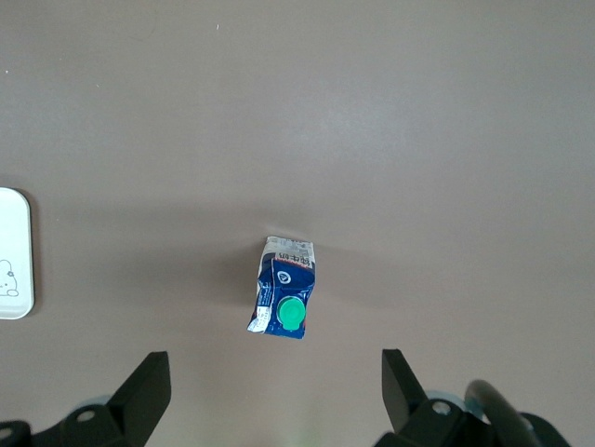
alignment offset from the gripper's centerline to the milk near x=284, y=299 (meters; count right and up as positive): -0.004, -0.054
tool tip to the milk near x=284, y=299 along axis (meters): 0.244
